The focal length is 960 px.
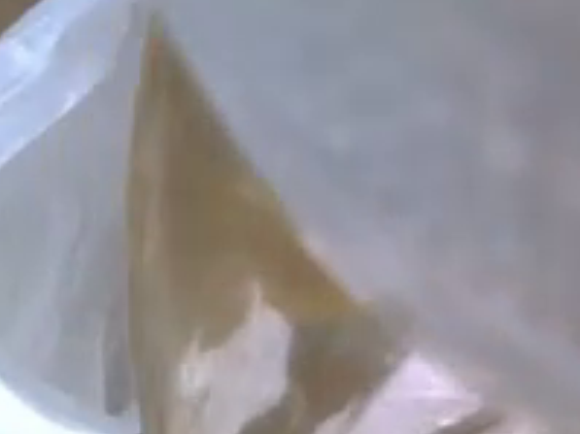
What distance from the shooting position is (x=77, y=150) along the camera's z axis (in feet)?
1.57

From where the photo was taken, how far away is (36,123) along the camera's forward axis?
0.46 metres

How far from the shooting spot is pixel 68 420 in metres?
0.43

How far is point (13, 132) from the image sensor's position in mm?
460

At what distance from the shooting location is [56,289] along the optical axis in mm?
525

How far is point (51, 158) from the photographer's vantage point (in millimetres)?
474
